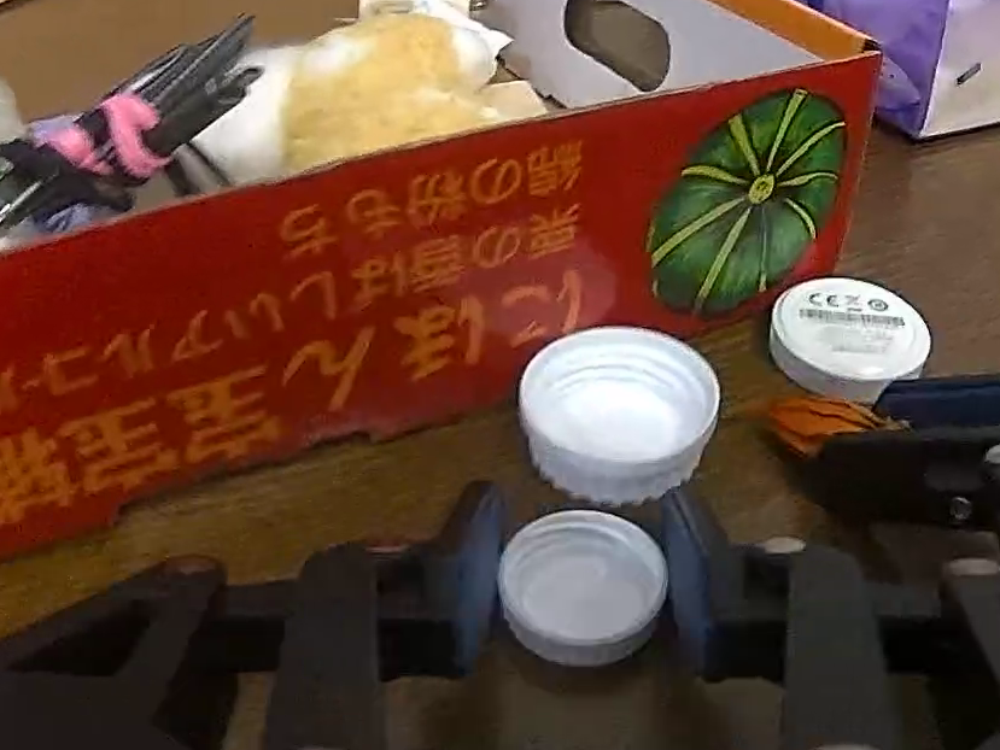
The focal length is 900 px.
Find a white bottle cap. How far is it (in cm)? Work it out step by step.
Location: (837, 337)
Edges: (771, 321), (928, 357)
Size in pixels = sqrt((928 - 771)**2 + (357 - 321)**2) = 161 px
Physical size ~ 3.9 cm
Distance from the camera = focal length * physical size / size in pixels = 900 * 3.9 / 161 = 21.8 cm
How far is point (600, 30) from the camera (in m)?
0.292
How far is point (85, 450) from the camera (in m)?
0.143
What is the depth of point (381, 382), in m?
0.172
